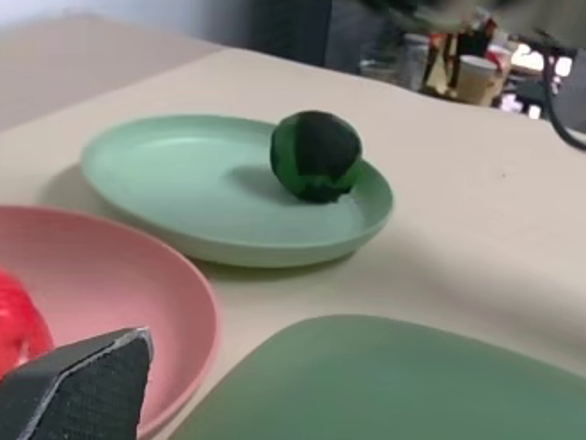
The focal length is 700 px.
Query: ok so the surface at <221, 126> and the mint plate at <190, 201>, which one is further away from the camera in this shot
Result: surface at <221, 126>
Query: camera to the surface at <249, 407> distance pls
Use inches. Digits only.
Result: 11.2
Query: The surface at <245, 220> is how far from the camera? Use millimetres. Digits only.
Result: 439
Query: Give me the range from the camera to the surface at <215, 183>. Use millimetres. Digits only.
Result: 483
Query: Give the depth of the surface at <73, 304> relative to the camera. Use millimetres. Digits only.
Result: 337
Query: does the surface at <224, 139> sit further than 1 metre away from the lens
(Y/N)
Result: N
